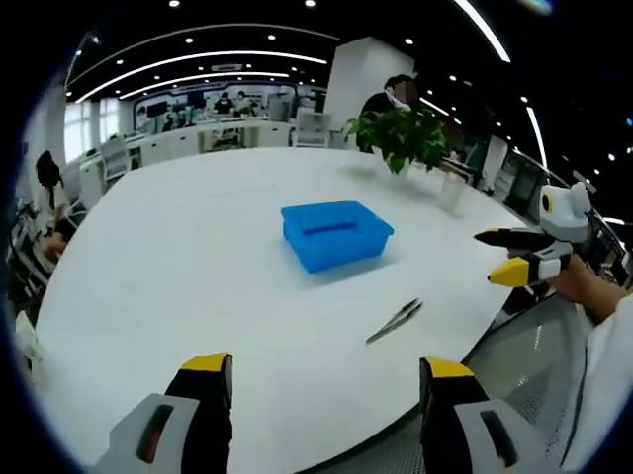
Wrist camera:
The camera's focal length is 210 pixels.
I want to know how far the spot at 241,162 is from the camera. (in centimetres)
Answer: 71.2 centimetres
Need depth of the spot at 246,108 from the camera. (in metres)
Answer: 3.625 metres
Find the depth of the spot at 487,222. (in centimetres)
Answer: 71.8 centimetres
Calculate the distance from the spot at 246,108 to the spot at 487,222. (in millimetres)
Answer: 5059 millimetres
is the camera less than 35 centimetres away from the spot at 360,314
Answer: yes
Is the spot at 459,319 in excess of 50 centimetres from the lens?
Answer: no
